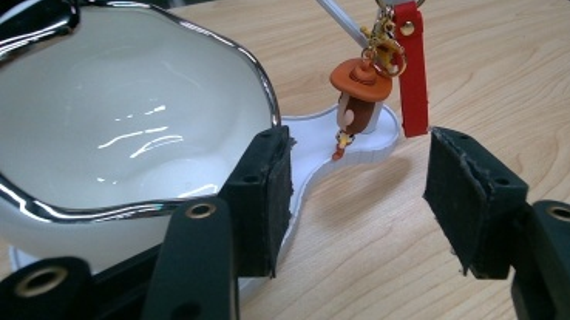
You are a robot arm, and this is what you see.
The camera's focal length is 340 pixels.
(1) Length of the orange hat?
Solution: It comes to about 3.6 centimetres.
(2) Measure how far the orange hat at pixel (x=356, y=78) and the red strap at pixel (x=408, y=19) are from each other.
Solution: Estimated: 4.2 centimetres.
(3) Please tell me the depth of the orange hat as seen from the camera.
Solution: About 19.3 centimetres from the camera.
